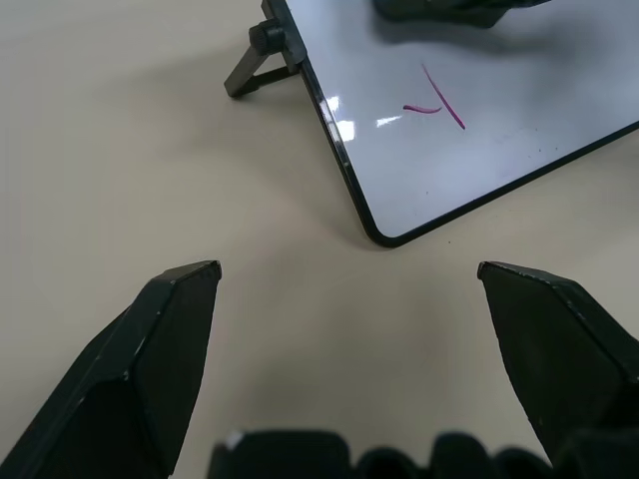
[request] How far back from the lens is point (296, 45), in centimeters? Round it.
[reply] 16cm.
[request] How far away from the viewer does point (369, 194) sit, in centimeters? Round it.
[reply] 17cm.
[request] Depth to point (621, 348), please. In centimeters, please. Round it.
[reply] 6cm.
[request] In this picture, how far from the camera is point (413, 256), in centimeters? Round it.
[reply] 18cm.
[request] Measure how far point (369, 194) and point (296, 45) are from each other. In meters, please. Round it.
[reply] 0.07m.
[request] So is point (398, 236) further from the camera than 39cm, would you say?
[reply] Nope.
